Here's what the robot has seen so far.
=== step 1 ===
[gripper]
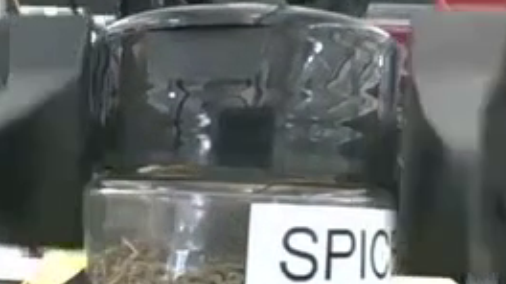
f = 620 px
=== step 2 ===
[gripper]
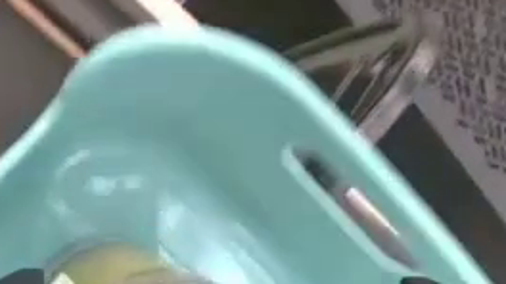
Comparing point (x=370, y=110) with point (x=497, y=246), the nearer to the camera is point (x=370, y=110).
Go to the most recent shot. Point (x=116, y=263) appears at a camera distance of 5 in.
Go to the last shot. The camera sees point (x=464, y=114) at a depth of 24 in.
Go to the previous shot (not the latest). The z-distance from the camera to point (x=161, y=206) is 3 in.
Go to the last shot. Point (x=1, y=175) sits 5 in from the camera.
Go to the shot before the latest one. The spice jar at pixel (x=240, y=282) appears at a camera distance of 3 in.
